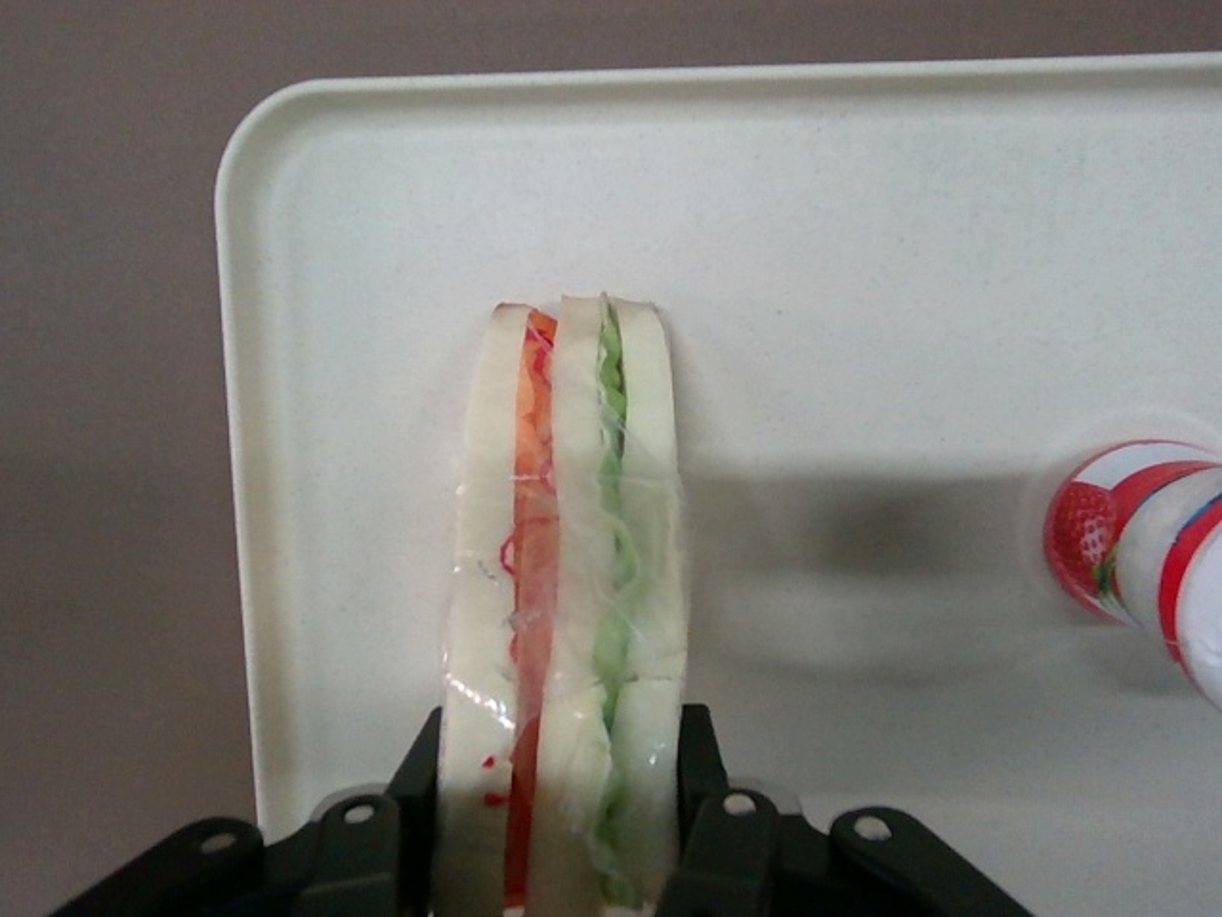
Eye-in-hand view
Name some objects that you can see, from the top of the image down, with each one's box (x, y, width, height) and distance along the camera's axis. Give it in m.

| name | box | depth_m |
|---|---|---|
| white tray | [218, 57, 1004, 860] | 0.197 |
| red and white bottle | [1044, 439, 178, 270] | 0.161 |

